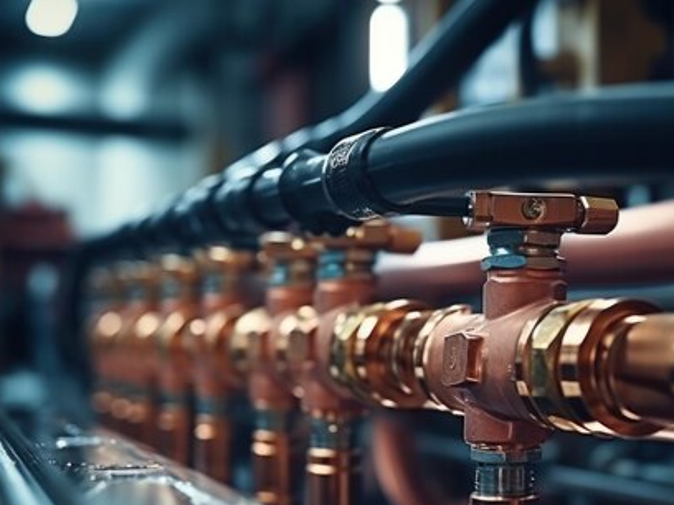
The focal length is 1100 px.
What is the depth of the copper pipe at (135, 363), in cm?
104.2
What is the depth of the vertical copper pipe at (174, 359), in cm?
92.9
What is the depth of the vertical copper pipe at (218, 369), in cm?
83.3
